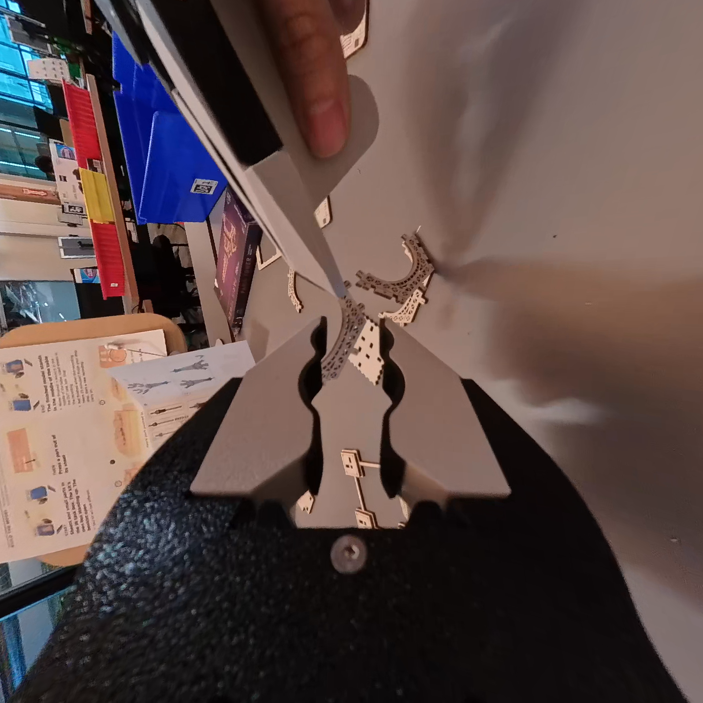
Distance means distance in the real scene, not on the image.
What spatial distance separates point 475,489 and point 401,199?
191 mm

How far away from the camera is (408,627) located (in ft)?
0.139

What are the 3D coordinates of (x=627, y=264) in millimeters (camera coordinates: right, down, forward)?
(112, -35, 120)

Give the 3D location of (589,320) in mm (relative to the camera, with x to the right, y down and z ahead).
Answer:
(106, -14, 132)

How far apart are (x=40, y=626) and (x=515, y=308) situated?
7.427 m

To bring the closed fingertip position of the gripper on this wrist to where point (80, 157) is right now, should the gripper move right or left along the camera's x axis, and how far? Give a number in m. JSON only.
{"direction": "left", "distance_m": 1.498}

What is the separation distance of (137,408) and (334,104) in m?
0.481

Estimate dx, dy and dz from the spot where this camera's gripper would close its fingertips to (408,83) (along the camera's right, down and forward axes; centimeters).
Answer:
(3.6, -15.2, 3.1)

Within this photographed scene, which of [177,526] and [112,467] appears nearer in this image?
[177,526]

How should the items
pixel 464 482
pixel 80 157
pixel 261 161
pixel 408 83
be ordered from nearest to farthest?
1. pixel 464 482
2. pixel 261 161
3. pixel 408 83
4. pixel 80 157

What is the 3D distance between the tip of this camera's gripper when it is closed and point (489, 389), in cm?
9.1

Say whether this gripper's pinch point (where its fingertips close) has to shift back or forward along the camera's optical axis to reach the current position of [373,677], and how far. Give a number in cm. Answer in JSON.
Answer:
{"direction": "back", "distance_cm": 11.4}

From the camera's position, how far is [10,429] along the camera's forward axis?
1.313 ft

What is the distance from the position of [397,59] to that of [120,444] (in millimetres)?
539

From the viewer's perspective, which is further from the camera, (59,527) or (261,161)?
(59,527)

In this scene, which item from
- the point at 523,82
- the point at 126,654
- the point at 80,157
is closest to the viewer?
the point at 126,654

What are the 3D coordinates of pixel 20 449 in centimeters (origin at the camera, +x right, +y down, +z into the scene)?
(-45.2, 13.4, 40.3)

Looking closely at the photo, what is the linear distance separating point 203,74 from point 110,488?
21.16 inches

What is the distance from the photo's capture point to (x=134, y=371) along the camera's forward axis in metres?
0.364

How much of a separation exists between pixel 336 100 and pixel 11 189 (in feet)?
25.473

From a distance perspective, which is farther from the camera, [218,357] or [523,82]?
[218,357]

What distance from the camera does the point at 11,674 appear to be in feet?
13.514

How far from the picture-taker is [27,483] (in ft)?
1.328

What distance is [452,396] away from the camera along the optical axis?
89 mm

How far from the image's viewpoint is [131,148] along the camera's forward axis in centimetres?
48.7

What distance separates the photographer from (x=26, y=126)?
14.937 feet

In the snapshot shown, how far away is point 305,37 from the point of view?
0.272 ft
